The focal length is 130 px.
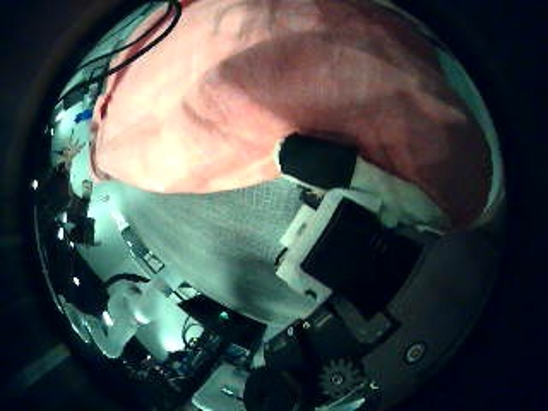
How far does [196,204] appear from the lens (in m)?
0.099

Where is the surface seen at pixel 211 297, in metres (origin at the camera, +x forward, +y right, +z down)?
(0.258, -0.144, 0.236)

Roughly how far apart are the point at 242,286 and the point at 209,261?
52mm

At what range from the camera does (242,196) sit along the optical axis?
78mm

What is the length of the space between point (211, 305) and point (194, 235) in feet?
1.937

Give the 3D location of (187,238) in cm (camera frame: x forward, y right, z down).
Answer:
(13.7, -9.9, 4.5)

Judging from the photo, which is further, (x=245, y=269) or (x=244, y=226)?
(x=245, y=269)

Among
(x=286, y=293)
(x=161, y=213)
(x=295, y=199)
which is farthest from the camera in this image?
(x=161, y=213)

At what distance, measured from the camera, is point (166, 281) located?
1.146 feet

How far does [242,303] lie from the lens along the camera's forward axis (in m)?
0.186

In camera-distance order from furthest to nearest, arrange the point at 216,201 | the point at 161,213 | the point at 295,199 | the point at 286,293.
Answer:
the point at 161,213 > the point at 286,293 > the point at 216,201 > the point at 295,199

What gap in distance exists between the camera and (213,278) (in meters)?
0.169

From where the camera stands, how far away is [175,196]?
0.351 ft

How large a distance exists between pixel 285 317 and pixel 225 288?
0.106 metres

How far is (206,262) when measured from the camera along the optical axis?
0.148 meters

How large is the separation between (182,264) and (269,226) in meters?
0.239

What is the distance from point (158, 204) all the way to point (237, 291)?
0.162 metres

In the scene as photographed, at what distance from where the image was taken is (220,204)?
88 mm

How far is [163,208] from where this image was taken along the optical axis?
0.426ft

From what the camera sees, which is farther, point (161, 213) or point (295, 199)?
point (161, 213)

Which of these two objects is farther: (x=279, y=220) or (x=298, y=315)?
(x=298, y=315)

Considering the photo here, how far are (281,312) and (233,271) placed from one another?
10.3 centimetres

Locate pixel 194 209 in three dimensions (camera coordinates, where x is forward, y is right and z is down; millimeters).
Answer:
(104, -66, 7)
